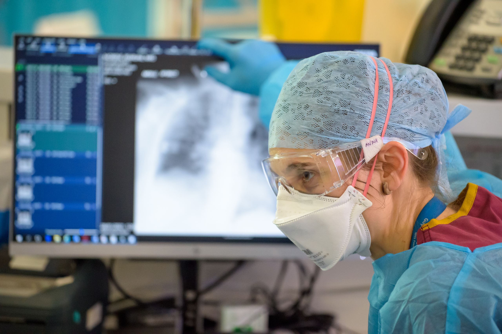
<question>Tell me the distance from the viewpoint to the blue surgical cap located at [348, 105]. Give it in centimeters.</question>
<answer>Approximately 55.7 cm.</answer>
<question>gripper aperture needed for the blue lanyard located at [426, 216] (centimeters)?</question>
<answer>About 1.7 cm.</answer>
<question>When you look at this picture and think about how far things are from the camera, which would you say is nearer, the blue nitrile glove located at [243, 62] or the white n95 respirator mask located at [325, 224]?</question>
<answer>The white n95 respirator mask is in front.</answer>
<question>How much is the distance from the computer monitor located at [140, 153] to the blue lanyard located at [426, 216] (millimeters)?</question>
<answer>Somewhere around 438 mm.</answer>
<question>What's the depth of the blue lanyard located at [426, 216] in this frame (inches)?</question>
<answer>22.9 in, roughly.</answer>
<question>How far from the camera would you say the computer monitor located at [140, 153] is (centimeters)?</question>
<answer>80.9 cm, roughly.</answer>
